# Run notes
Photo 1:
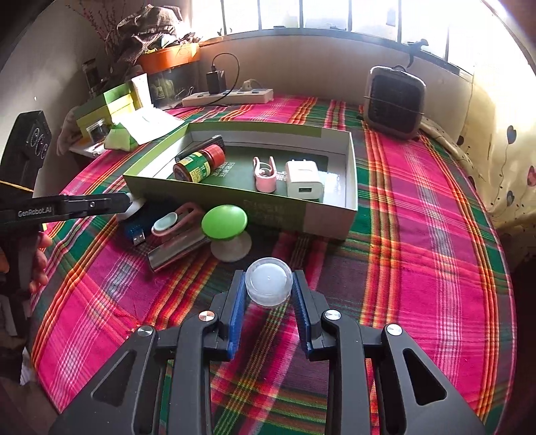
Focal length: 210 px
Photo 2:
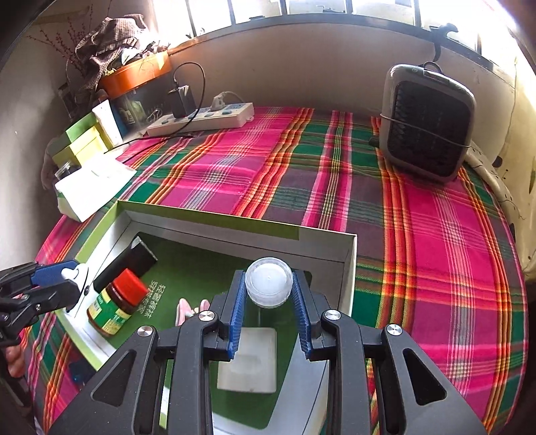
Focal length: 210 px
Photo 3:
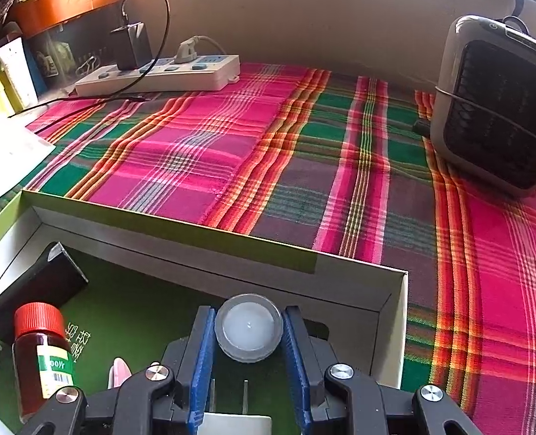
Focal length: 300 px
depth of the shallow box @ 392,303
4.5 inches.
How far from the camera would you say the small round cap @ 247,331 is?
4.4 inches.
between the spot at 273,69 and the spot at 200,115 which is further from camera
The spot at 273,69.
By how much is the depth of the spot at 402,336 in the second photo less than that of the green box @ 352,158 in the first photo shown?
5.1 inches.
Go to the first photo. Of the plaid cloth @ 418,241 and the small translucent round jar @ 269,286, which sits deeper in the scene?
The plaid cloth.
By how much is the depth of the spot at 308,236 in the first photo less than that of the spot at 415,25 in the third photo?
5.7 inches.
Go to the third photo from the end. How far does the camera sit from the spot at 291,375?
3.9 inches.
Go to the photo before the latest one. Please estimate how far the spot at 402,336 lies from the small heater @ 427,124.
8.6 inches.
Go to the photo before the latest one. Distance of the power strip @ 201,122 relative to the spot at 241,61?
8.7 inches.
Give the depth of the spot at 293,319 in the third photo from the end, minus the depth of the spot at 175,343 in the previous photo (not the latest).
2.3 inches.
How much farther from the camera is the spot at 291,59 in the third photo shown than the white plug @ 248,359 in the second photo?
13.2 inches.
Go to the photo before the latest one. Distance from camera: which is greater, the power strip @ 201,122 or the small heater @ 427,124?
The power strip.
